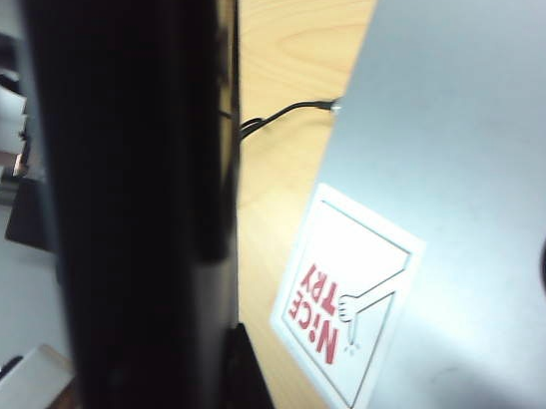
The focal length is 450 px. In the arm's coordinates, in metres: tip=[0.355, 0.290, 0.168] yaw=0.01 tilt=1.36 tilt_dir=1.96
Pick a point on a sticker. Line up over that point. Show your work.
Sticker: at (351, 269)
Going straight down, the gripper lands at: (527, 391)
Gap right in the image ≈ -0.071 m
Gap up in the image ≈ 0.062 m
Image right, in the arm's axes = (cos(yaw), sin(yaw)) = (cos(0.01), sin(0.01)) = (1.000, 0.010)
Image up, in the arm's axes = (-sin(yaw), cos(yaw)) = (-0.010, 1.000)
Move = gap right * image right + gap up * image up = -0.071 * (1.000, 0.010) + 0.062 * (-0.010, 1.000) = (-0.072, 0.061) m
Target = tip + move = (0.355, 0.290) + (-0.072, 0.061) = (0.283, 0.351) m
Distance to move = sqrt((-0.072)^2 + 0.061^2) = 0.094 m
Lined up already (within 0.02 m)? 0.094 >= 0.02, so no
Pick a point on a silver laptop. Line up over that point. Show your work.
Silver laptop: at (448, 144)
Going straight down, the gripper lands at: (527, 391)
Gap right in the image ≈ -0.001 m
Gap up in the image ≈ 0.092 m
Image right, in the arm's axes = (cos(yaw), sin(yaw)) = (cos(0.01), sin(0.01)) = (1.000, 0.010)
Image up, in the arm's axes = (-sin(yaw), cos(yaw)) = (-0.010, 1.000)
Move = gap right * image right + gap up * image up = -0.001 * (1.000, 0.010) + 0.092 * (-0.010, 1.000) = (-0.002, 0.092) m
Target = tip + move = (0.355, 0.290) + (-0.002, 0.092) = (0.353, 0.382) m
Distance to move = sqrt((-0.002)^2 + 0.092^2) = 0.092 m
Lined up already (within 0.02 m)? 0.092 >= 0.02, so no
